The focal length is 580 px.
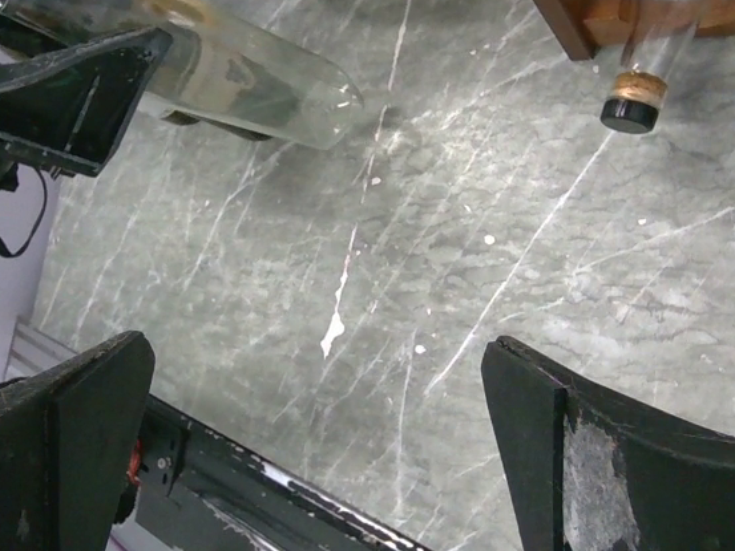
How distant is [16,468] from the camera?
8.6 cm

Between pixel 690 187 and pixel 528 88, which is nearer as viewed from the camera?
pixel 690 187

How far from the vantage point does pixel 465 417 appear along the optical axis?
405mm

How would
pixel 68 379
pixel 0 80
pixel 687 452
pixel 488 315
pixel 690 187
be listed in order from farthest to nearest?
pixel 488 315 → pixel 690 187 → pixel 0 80 → pixel 68 379 → pixel 687 452

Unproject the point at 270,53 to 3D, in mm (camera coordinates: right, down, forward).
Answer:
(-64, -146, 377)

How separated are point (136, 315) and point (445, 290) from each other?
375 millimetres

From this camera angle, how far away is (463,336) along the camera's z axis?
414 mm

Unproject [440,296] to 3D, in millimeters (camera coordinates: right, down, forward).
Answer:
(53, 16, 427)

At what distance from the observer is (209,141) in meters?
0.596

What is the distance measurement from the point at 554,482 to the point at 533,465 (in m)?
0.011

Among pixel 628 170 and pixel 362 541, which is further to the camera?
pixel 362 541

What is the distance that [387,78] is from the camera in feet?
1.573

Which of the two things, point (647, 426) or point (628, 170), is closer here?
point (647, 426)

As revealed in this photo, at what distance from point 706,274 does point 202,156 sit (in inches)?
18.43

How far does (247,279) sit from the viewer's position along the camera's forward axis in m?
0.539

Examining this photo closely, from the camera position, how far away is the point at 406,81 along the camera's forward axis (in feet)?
1.539

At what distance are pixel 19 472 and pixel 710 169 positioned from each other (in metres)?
0.372

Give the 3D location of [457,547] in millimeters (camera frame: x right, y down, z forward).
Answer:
(61, 187, 396)

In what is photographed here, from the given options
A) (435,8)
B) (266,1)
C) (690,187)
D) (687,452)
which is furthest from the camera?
(266,1)

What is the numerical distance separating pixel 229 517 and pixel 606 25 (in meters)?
0.484

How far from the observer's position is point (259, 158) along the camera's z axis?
1.812ft

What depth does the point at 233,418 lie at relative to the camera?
1.729 feet

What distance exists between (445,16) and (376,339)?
0.259 m
